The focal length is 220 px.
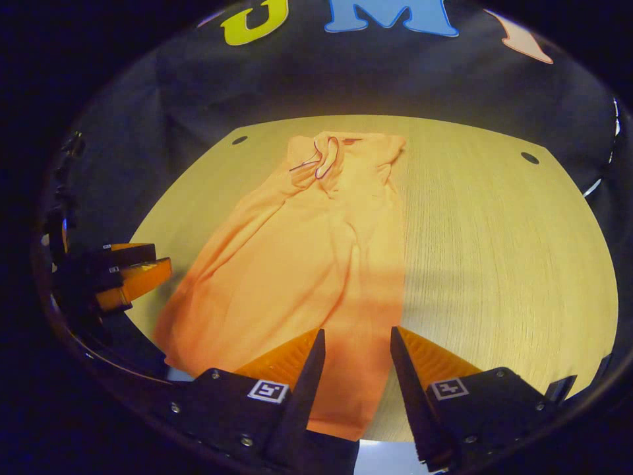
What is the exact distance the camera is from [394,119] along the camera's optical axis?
48.8 cm

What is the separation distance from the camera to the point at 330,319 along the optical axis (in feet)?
0.65

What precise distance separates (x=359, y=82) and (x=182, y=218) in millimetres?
599

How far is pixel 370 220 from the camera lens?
0.26 metres

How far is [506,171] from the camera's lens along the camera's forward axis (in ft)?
0.88

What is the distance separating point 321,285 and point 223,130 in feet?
2.44

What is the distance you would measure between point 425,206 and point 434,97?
1.453ft

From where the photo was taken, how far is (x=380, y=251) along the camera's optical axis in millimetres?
233

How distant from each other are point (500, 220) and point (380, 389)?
11.38 inches

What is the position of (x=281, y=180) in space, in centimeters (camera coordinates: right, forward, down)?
(-6.3, 34.9, -11.0)

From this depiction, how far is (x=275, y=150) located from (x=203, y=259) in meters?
0.34

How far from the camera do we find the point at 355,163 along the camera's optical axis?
0.34 meters

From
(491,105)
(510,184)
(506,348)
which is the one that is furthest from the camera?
(491,105)

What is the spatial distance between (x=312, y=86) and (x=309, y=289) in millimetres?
636

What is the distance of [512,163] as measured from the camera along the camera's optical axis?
0.28m

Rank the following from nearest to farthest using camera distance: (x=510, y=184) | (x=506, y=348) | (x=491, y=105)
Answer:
1. (x=506, y=348)
2. (x=510, y=184)
3. (x=491, y=105)

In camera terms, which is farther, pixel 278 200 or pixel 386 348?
pixel 278 200

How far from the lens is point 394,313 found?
7.35 inches

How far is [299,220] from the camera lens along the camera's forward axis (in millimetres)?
290

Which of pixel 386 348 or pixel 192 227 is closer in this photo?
pixel 386 348

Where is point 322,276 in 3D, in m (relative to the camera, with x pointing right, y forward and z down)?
(0.005, 0.229, 0.048)

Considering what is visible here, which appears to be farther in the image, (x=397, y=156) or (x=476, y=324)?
(x=397, y=156)

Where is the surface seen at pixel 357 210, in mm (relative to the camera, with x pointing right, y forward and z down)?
(53, 277, -41)
